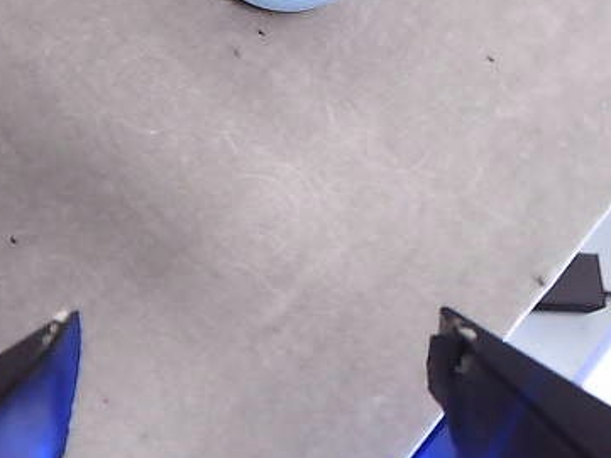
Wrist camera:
Input: In this picture, how far from the camera is pixel (53, 114)?
Options: 239 mm | 117 mm | 486 mm
Output: 486 mm
Input: How far back from the lens is pixel (102, 303)?
Options: 818 mm | 456 mm
Output: 456 mm
Input: Could you check if pixel (422, 262) is closer to the camera than 200 mm?
Options: Yes | No
Output: No
Input: Could you estimate how far pixel (132, 337) is from the camera?
Options: 454 mm | 210 mm
Output: 454 mm
Input: At what distance from the camera does pixel (478, 305) appear?
Options: 1101 mm | 501 mm | 5309 mm | 2418 mm
Output: 501 mm
